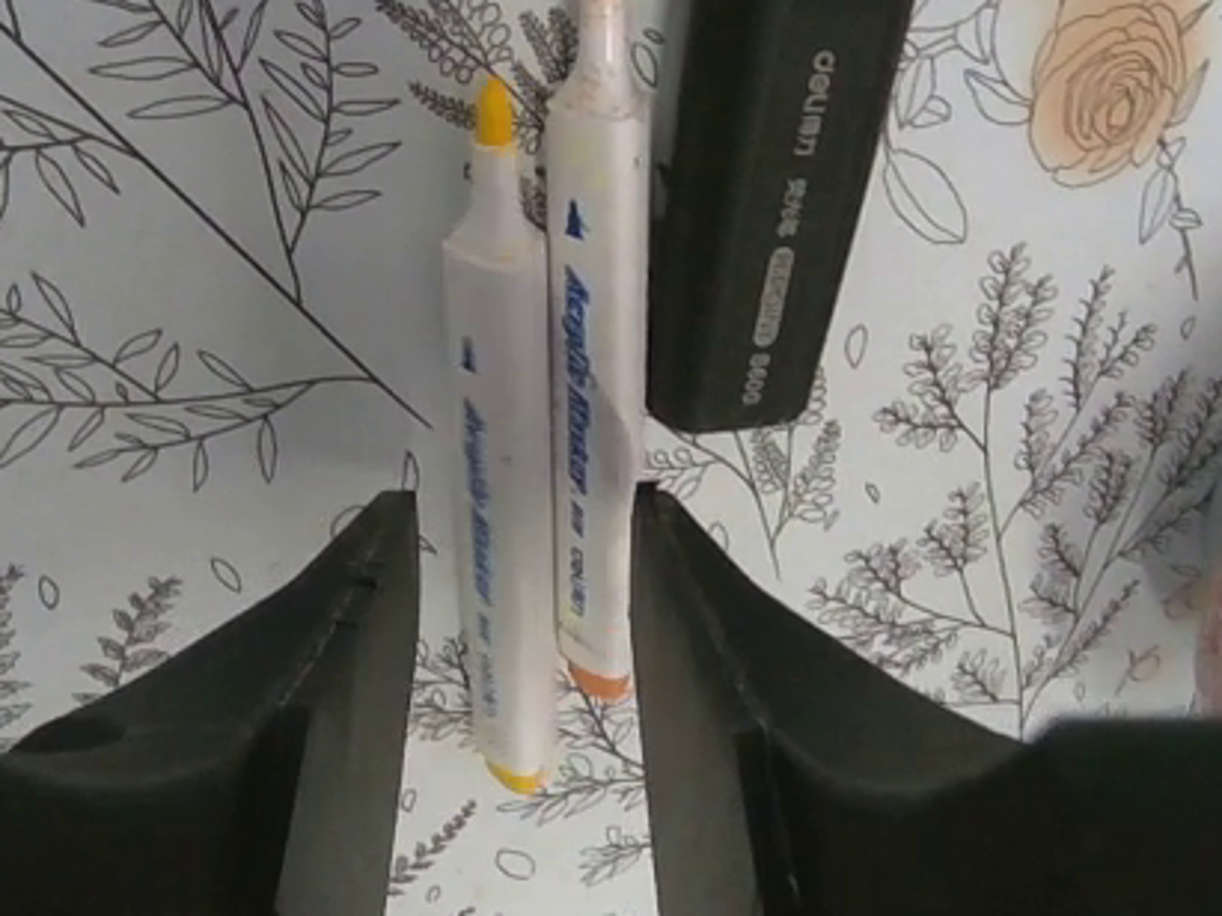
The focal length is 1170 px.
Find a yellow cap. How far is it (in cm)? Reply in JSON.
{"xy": [492, 108], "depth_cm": 13.2}
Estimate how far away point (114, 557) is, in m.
0.153
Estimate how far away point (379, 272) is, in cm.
14.4
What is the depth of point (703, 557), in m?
0.115
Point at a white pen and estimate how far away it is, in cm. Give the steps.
Location: (599, 111)
Endpoints: (551, 307), (643, 307)
Apparent size = 643 - 551 = 92 px
Real size ~ 1.1 cm
Distance from the camera = focal length * real size / apparent size = 1170 * 1.1 / 92 = 14.0 cm
